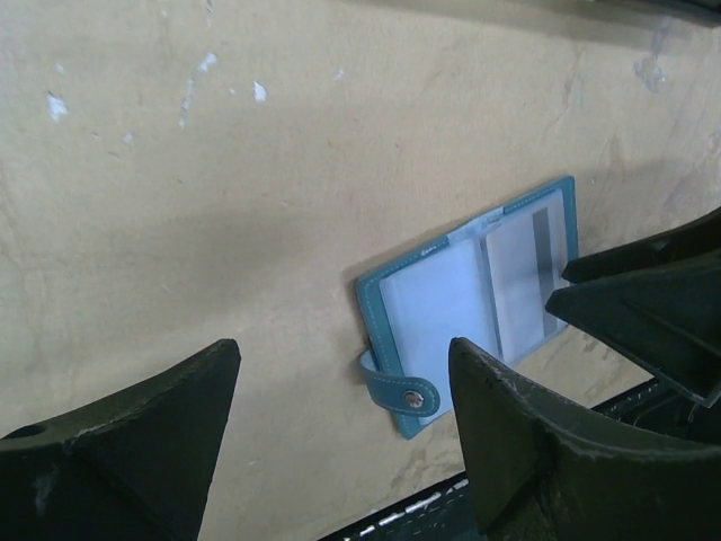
Point column 662, row 283 — depth? No need to be exact. About 0.20 m
Point column 341, row 114 — depth? No need to be exact. About 0.20 m
Point column 156, row 471 — depth? No need to be exact. About 0.09 m
Point column 282, row 44 — depth? No need to be exact. About 0.18 m
Point column 657, row 361 — depth? No need to be exact. About 0.21 m
